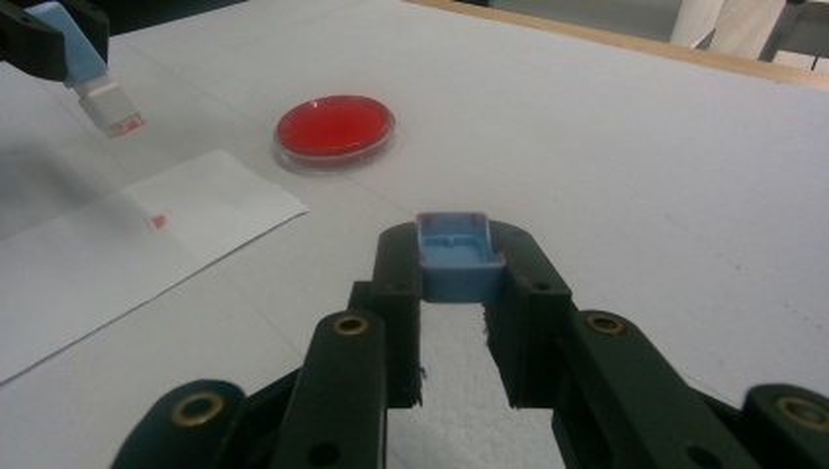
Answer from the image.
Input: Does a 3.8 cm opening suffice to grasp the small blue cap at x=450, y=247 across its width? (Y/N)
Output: Y
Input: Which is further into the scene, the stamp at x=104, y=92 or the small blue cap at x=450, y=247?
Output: stamp
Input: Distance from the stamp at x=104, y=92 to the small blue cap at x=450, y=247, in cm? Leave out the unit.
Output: 18.6
